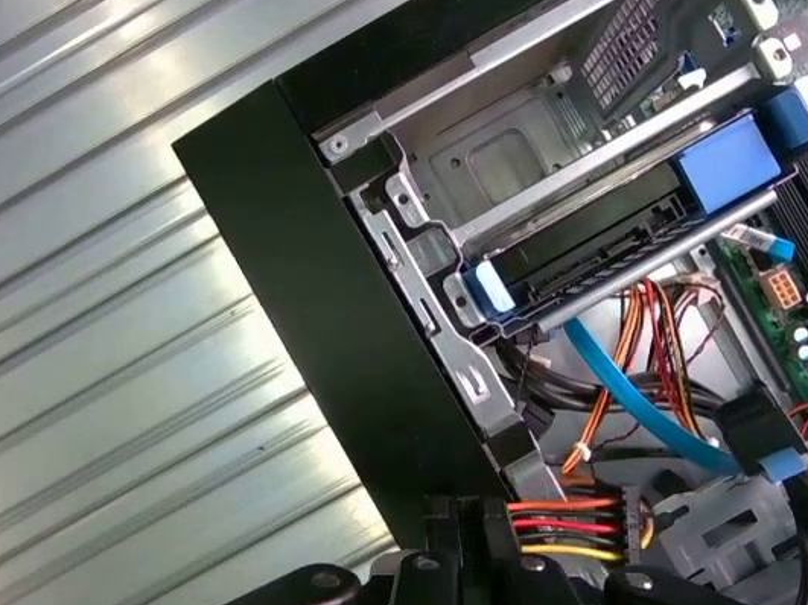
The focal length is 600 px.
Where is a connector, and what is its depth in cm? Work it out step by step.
Pixel: (781, 289)
Opposite edges: (771, 272), (789, 307)
Span in pixels = √((789 - 771)² + (307 - 272)²) = 39 px
Actual span ≈ 2.1 cm
Distance from the camera = focal length × actual span / span in pixels = 600 × 2.1 / 39 = 32.3 cm
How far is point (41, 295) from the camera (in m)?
0.350
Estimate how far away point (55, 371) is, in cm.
35.0
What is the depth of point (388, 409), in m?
0.170
